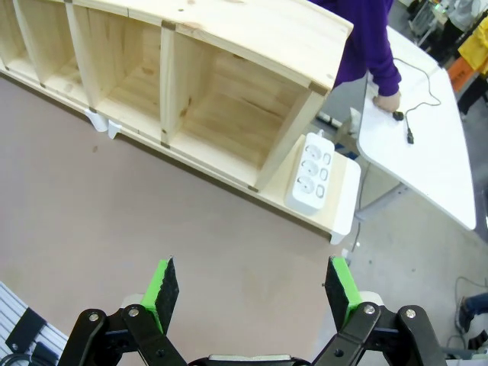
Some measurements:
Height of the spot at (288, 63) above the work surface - 34.1 centimeters
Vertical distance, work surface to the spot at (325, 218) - 5.2 centimeters
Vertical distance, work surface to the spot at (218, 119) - 7.3 centimeters
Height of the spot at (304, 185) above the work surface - 9.1 centimeters
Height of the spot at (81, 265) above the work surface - 0.0 centimeters
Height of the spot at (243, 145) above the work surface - 7.0 centimeters
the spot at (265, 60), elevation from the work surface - 33.4 centimeters
